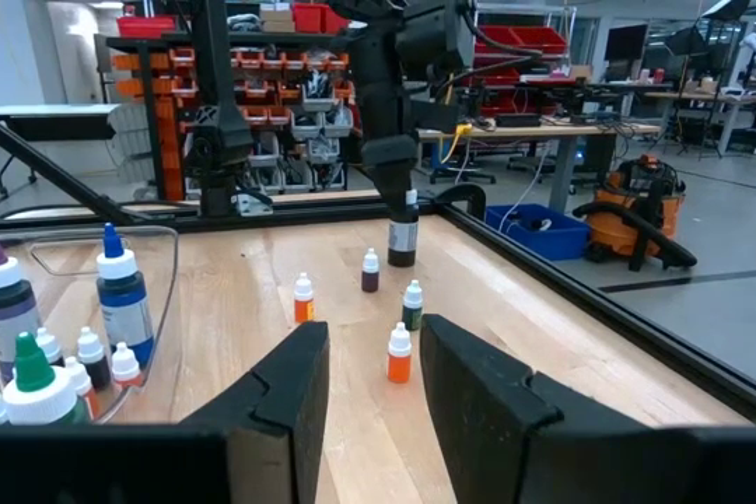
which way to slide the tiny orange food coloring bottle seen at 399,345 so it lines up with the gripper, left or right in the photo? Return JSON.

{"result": "left"}

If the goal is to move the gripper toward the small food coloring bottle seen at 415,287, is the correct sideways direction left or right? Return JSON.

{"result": "right"}

